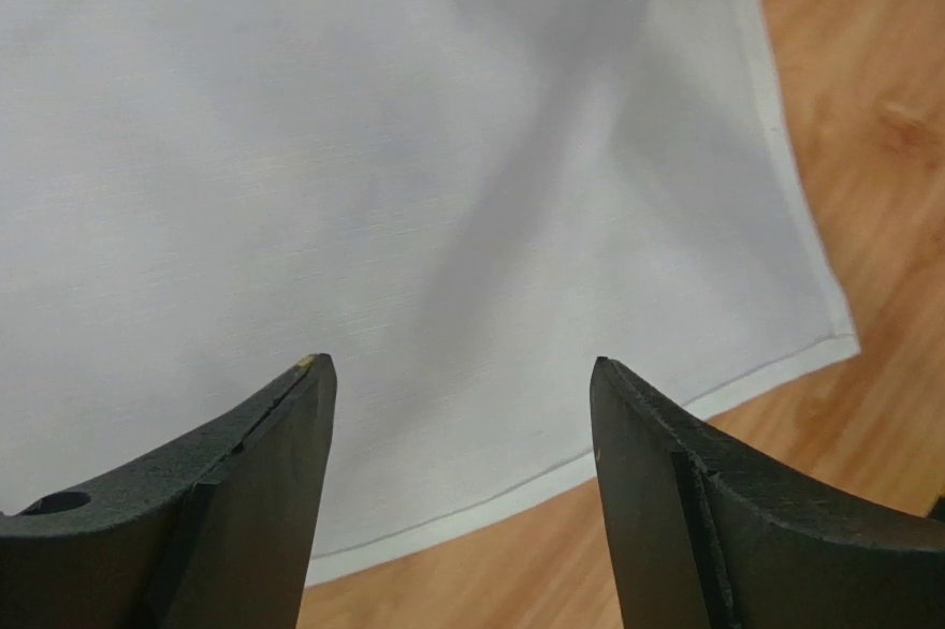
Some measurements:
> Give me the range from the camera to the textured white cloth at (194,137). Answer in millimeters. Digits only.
229
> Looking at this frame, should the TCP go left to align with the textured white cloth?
Yes.
